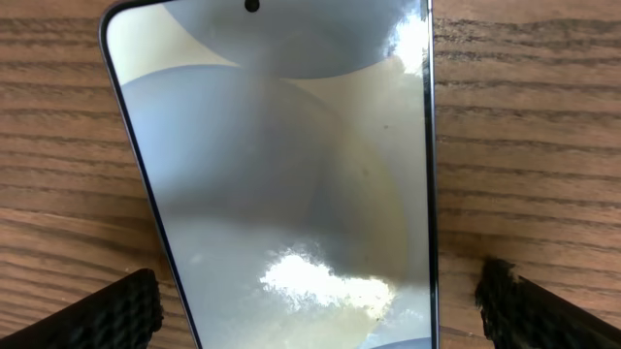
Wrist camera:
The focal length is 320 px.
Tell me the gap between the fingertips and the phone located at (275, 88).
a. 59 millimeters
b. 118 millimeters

a

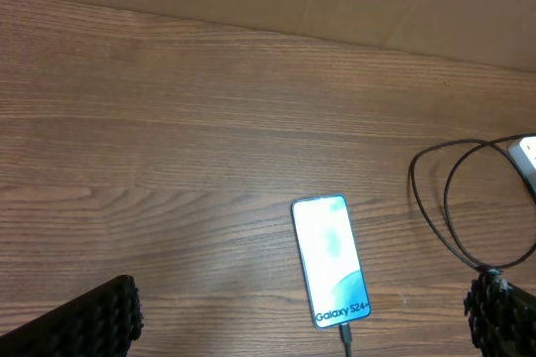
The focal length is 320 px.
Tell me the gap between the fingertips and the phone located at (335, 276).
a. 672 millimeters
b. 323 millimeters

b

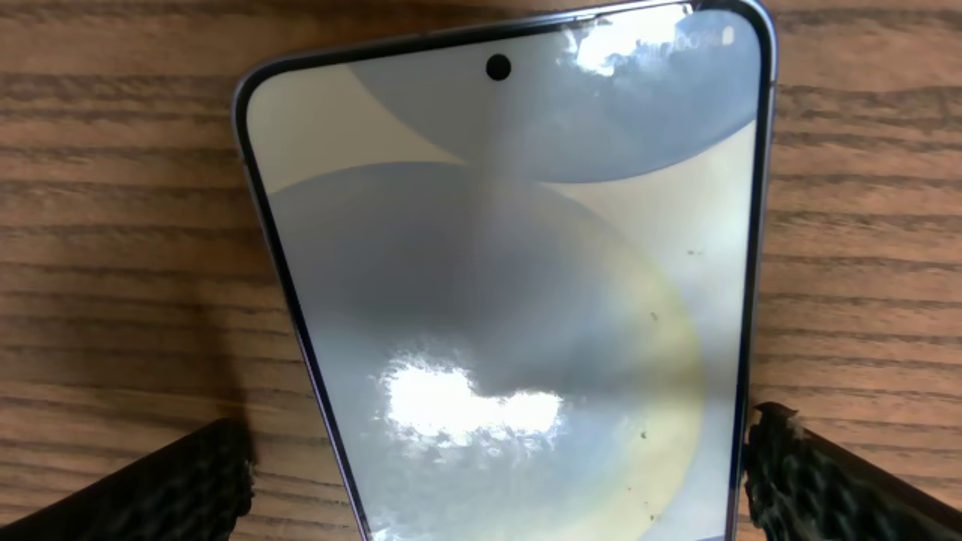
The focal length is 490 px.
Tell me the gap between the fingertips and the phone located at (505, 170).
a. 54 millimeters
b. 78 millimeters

a

